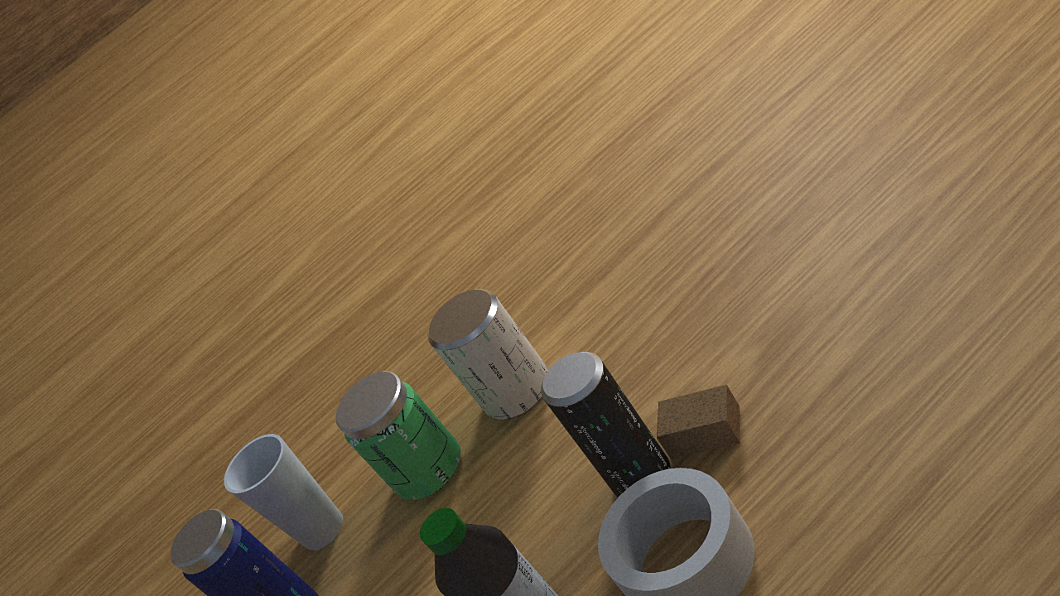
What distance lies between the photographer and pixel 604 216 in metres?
1.207

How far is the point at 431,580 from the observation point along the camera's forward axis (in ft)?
3.119

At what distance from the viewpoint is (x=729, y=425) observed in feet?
2.870

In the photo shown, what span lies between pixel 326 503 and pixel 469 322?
226 mm

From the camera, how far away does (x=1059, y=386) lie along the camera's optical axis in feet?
2.565

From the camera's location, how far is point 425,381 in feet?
3.796

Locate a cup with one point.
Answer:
(283,492)

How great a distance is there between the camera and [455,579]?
0.772 meters

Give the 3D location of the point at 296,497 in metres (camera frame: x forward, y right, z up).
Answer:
(1.009, -0.213, -0.181)

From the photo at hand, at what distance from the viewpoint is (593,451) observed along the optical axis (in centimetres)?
85.7

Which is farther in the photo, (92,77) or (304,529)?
(92,77)

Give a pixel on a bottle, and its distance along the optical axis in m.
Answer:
[478, 559], 0.770 m

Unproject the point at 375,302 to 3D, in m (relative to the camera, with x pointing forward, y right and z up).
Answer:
(1.316, -0.183, -0.005)

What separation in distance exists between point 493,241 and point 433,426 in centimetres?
33.3

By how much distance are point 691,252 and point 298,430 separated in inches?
18.41

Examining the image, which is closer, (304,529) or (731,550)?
(731,550)

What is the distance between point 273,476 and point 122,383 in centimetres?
60.0

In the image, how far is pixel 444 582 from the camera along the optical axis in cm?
77.9

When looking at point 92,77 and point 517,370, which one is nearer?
point 517,370
